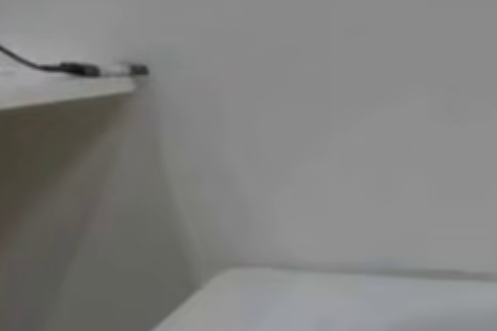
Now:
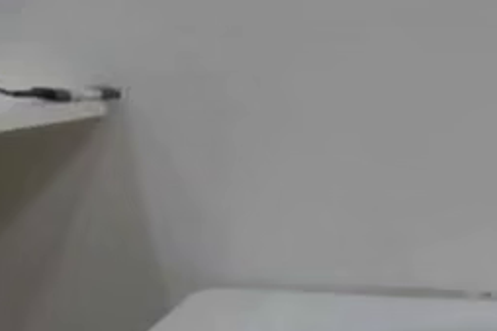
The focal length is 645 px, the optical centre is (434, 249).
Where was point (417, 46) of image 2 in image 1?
[448, 22]
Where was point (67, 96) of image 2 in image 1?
[96, 72]
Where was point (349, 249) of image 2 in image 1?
[376, 229]
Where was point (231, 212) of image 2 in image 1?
[258, 191]
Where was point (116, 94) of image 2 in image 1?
[144, 71]
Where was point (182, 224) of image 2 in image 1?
[209, 202]
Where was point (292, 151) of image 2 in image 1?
[320, 129]
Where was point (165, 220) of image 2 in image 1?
[192, 198]
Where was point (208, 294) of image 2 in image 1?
[235, 273]
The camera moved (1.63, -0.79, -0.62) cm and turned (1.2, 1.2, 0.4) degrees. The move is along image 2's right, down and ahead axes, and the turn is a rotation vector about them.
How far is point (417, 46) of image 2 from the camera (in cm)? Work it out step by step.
Same point in image 1: (448, 22)
Lens distortion: small
Without the rotation = (448, 22) rotated by (-1.2, -1.2, -0.4) degrees = (433, 37)
Shift in x = 433 - 417 = 16 px
Pixels from centre = 433 - 434 = -1 px
Depth = (focal length × move right - pixels from centre × move ahead) / shift = (645 × 1.63 - (-1) × (-0.62)) / 16 = (1051.35 - 0.62) / 16 = 1050.73 / 16 = 65.7 cm
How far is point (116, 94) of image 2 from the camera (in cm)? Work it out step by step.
Same point in image 1: (144, 71)
Lens distortion: small
Without the rotation = (144, 71) rotated by (-1.2, -1.2, -0.4) degrees = (128, 86)
Shift in x = 128 - 116 = 12 px
Pixels from centre = 128 - 434 = -306 px
Depth = (focal length × move right - pixels from centre × move ahead) / shift = (645 × 1.63 - (-306) × (-0.62)) / 12 = (1051.35 - 189.72) / 12 = 861.63 / 12 = 71.8 cm
